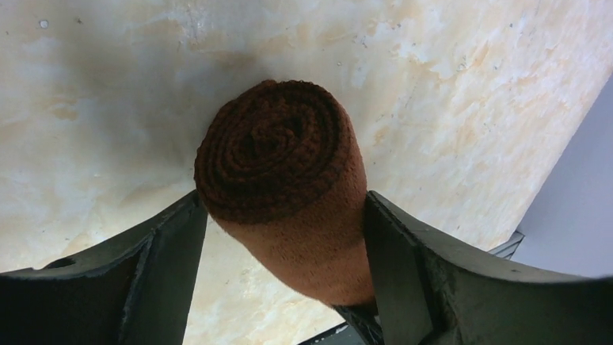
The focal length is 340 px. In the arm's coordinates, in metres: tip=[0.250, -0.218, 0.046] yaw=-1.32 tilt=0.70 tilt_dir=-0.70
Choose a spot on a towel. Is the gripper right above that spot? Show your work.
Towel: at (280, 174)
Going straight down, the gripper lands at: (282, 199)
Error right in the image ≈ -0.010 m
Error up in the image ≈ 0.024 m
Image right, in the arm's axes = (cos(yaw), sin(yaw)) = (cos(-1.32), sin(-1.32)) = (0.248, -0.969)
Image up, in the arm's axes = (-sin(yaw), cos(yaw)) = (0.969, 0.248)
Move = error right · image right + error up · image up = -0.010 · (0.248, -0.969) + 0.024 · (0.969, 0.248) = (0.021, 0.016) m
Goal = tip + move = (0.250, -0.218) + (0.021, 0.016) = (0.271, -0.202) m
Length of the move = √(0.021² + 0.016²) = 0.026 m
Lined up (within 0.02 m)? 0.026 ≥ 0.02, so no
